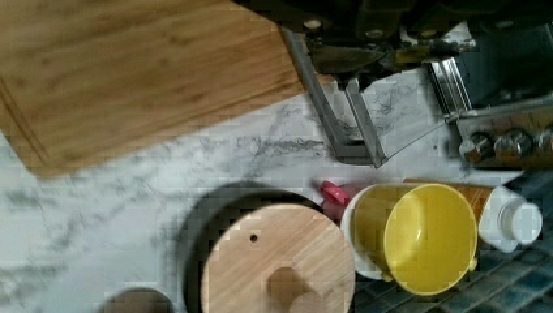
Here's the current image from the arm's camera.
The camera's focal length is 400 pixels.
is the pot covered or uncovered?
covered

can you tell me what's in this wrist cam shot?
A gripper over a marble counter with a wooden cutting board, a dark pot with a round wooden lid, a yellow cup, a white-capped bottle and part of an appliance with knobs.

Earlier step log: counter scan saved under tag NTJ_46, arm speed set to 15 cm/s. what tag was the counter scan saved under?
NTJ_46

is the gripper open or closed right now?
looks open

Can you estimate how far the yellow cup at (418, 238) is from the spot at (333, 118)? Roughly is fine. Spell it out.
seventeen centimetres

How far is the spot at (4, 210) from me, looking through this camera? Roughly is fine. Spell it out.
forty-three centimetres

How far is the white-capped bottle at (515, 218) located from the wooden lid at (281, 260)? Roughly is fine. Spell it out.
twenty-three centimetres

